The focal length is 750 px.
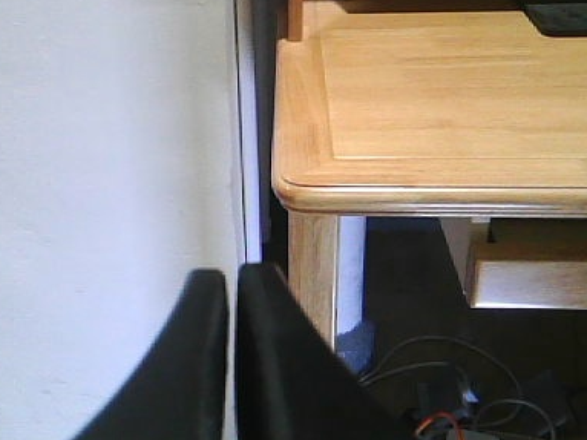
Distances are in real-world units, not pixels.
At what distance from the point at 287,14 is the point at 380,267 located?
32.20 inches

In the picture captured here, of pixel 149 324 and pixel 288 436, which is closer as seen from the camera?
pixel 288 436

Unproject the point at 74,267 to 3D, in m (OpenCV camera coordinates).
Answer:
(-0.283, 0.062, 0.971)

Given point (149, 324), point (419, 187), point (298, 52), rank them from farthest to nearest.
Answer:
point (149, 324) → point (298, 52) → point (419, 187)

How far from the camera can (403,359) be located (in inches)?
60.25

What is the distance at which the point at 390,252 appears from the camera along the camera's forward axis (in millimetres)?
1518

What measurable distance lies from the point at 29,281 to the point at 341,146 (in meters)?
0.553

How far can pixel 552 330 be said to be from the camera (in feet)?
5.171

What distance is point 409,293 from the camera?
5.169 feet

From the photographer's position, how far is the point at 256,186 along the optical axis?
956mm

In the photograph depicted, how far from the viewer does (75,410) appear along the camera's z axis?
1.118m

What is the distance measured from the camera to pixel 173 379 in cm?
8.4

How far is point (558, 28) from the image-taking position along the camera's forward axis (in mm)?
809

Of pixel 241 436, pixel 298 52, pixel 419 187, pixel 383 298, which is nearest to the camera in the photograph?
pixel 241 436

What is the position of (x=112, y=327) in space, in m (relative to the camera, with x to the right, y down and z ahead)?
(-0.244, 0.144, 1.028)

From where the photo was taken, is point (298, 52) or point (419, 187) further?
point (298, 52)

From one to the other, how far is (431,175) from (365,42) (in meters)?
0.287

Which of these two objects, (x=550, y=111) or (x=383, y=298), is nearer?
(x=550, y=111)

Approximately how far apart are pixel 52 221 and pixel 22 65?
0.694 feet

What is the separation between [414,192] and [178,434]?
49.4 centimetres

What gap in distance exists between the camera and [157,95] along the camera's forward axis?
83.6 cm

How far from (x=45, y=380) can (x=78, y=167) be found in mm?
363

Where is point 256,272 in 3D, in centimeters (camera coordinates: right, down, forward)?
(-0.6, 0.8, 11.5)
